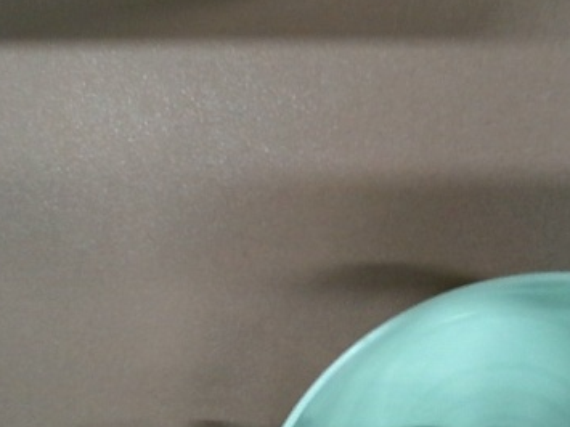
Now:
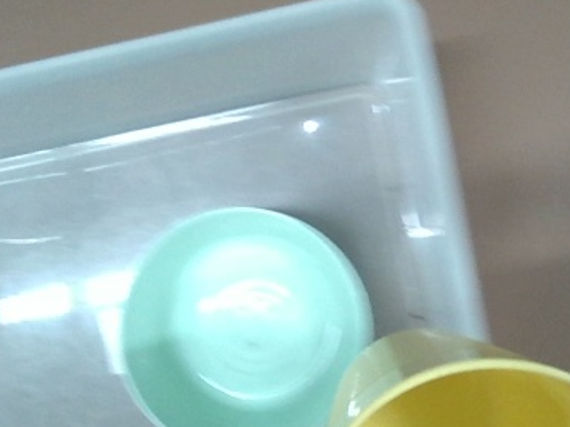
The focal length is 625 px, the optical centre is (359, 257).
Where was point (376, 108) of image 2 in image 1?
out of view
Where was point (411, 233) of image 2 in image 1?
out of view
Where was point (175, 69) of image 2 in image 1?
out of view
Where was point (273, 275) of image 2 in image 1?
out of view
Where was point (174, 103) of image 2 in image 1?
out of view
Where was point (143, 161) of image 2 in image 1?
out of view
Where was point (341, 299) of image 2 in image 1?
out of view
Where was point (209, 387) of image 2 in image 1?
out of view
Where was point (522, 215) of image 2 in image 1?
out of view
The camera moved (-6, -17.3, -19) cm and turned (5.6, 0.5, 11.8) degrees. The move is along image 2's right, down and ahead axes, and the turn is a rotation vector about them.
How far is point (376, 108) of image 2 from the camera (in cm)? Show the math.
Match in image 1: out of view, so can't triangulate
Depth by eye: about 33.7 cm
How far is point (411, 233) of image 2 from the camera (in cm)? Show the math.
Match in image 1: out of view, so can't triangulate
Depth by eye: about 33.9 cm
